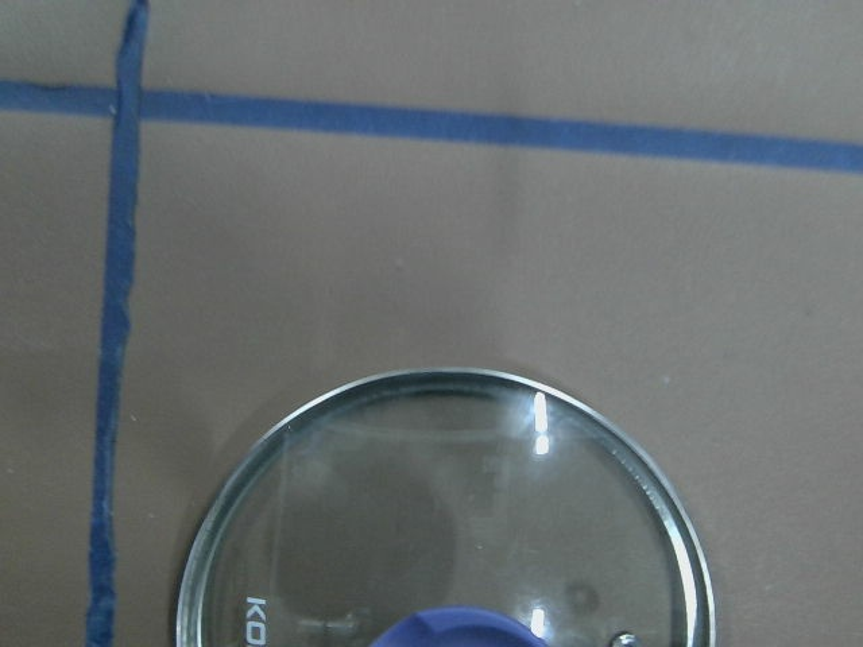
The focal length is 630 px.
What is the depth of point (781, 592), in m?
0.21
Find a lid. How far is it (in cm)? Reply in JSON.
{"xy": [447, 498], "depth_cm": 21.0}
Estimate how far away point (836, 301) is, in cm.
21.2
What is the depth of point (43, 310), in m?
0.21
